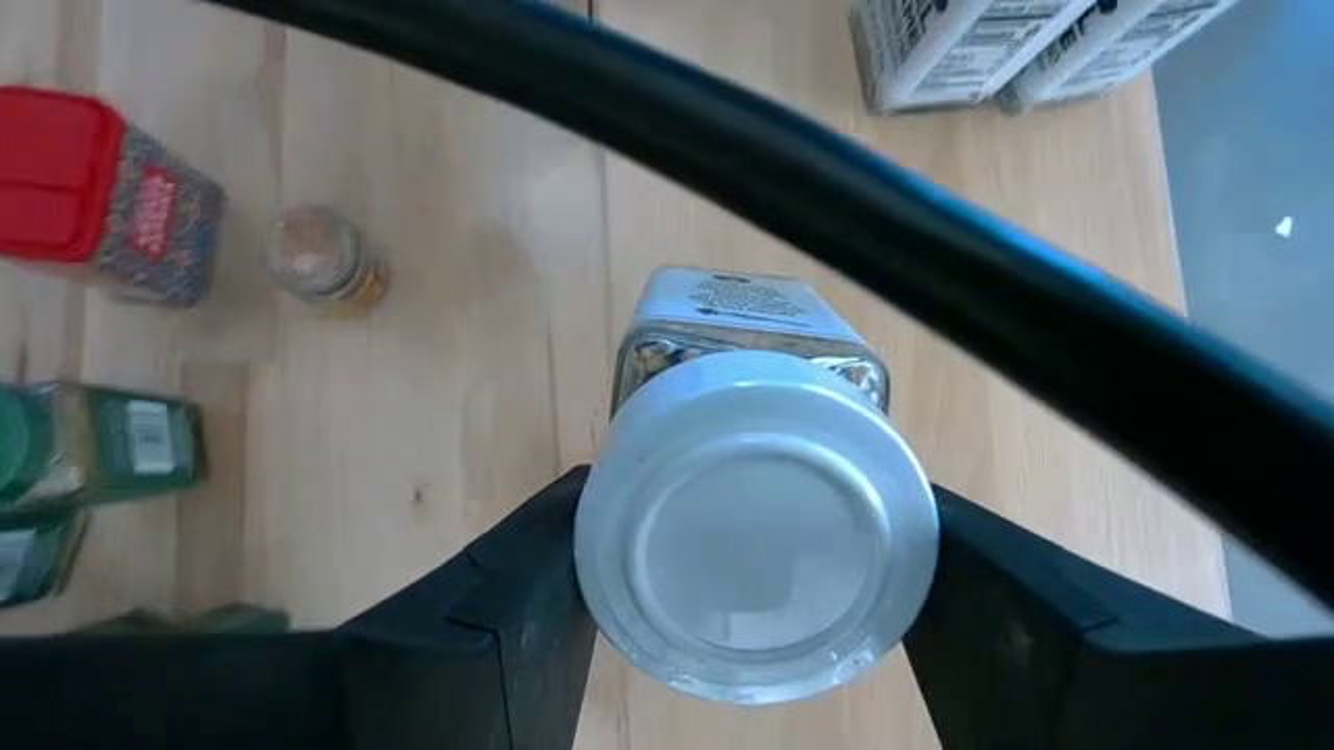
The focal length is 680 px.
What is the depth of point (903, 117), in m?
0.230
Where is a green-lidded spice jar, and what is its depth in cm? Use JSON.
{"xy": [99, 444], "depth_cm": 25.1}
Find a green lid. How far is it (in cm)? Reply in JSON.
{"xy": [26, 415], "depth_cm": 22.1}
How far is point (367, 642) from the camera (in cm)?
3.9
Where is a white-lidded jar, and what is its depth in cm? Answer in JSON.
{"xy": [757, 528], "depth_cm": 8.1}
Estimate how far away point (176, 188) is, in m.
0.301
